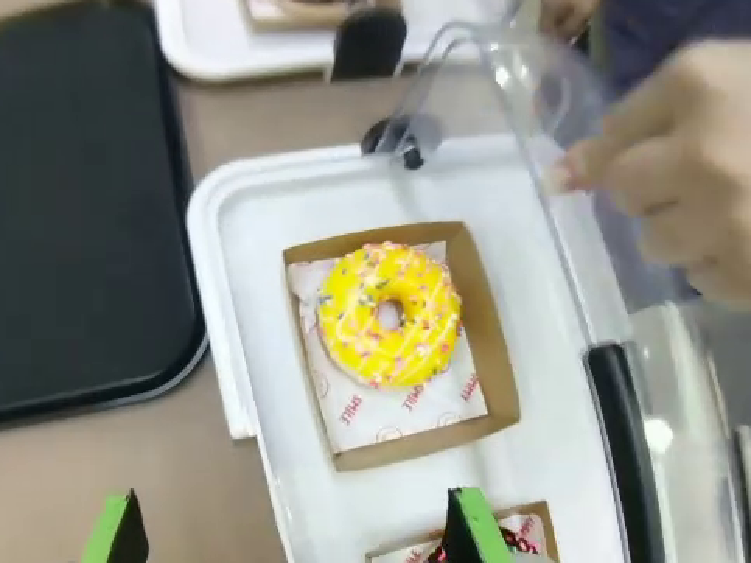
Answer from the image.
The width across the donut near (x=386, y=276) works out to 9.0 cm.
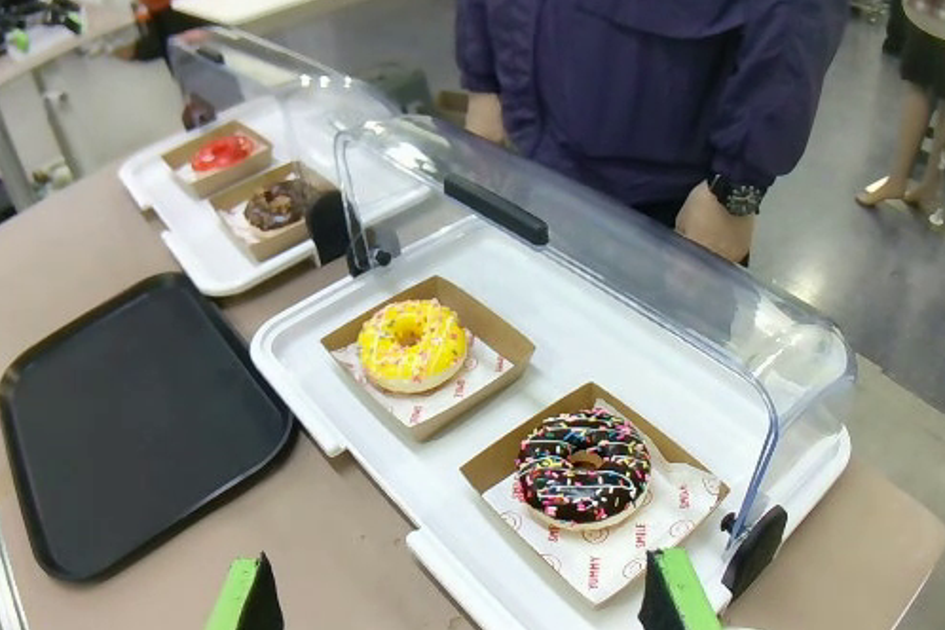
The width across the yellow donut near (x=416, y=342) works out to 9.0 cm.
